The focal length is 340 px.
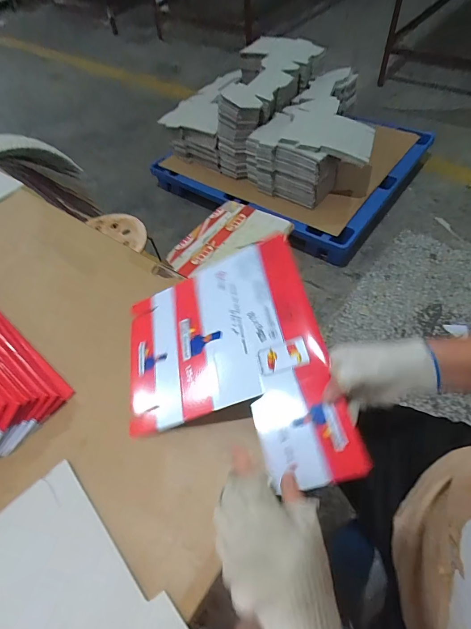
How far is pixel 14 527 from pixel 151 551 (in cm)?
17.6

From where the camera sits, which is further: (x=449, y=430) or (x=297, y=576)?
(x=449, y=430)

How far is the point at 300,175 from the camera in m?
1.41

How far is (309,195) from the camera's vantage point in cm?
147.5

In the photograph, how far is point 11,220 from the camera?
750mm

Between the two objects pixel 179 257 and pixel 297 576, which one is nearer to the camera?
pixel 297 576

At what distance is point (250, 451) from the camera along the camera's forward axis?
456 millimetres

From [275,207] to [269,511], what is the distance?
146.2cm

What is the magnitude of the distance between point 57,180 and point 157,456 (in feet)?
3.20

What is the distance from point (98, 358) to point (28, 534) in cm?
24.3

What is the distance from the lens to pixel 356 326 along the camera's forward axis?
51.77 inches

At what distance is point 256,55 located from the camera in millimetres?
1606

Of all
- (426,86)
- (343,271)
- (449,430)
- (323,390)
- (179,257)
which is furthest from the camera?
(426,86)

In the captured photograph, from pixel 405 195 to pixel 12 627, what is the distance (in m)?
1.86

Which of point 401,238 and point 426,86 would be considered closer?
point 401,238

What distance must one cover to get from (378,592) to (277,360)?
1.142 feet

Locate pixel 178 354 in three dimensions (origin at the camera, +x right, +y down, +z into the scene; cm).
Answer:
(-8.6, 6.1, 51.5)

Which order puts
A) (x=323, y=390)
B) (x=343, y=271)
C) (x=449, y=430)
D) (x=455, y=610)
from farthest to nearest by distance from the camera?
(x=343, y=271)
(x=449, y=430)
(x=323, y=390)
(x=455, y=610)

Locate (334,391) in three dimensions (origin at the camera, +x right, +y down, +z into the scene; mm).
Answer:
(115, 90, 401)

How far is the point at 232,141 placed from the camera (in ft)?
4.84

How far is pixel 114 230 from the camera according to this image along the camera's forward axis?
3.624 feet

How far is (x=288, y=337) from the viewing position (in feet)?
1.46

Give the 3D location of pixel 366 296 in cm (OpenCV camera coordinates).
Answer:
(52.7, -7.3, 138.4)
